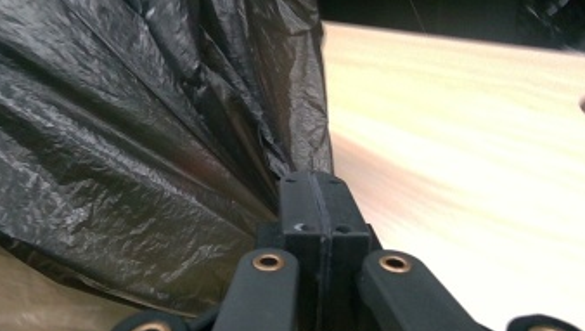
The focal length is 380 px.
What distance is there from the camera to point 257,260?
7.0 cm

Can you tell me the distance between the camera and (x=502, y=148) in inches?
12.24

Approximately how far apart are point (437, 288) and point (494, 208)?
229mm

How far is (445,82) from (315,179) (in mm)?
343

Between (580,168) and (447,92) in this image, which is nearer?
(580,168)

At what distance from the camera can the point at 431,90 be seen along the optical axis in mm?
405

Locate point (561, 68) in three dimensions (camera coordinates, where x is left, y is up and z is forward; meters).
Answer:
(-0.264, 0.095, 0.385)

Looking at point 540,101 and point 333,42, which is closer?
point 540,101

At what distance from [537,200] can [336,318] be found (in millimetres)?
238

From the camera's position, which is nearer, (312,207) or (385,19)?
(312,207)

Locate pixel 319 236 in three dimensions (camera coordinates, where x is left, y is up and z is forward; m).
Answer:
(-0.006, -0.015, 0.080)

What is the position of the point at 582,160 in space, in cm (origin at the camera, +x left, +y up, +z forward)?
(-20.8, 0.4, 28.2)

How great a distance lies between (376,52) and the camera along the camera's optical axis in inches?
20.27

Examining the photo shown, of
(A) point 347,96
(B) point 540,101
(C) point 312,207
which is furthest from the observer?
(A) point 347,96

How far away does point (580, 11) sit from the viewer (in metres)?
1.672

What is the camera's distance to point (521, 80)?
38.2 cm

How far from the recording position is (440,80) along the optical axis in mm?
418

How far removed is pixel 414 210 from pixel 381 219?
0.024 metres

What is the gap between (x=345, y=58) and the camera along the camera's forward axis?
1.723 ft

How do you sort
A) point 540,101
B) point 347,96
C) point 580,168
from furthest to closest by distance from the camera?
1. point 347,96
2. point 540,101
3. point 580,168

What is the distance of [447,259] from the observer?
0.239m

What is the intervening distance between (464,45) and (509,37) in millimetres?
1210

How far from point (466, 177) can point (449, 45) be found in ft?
0.826
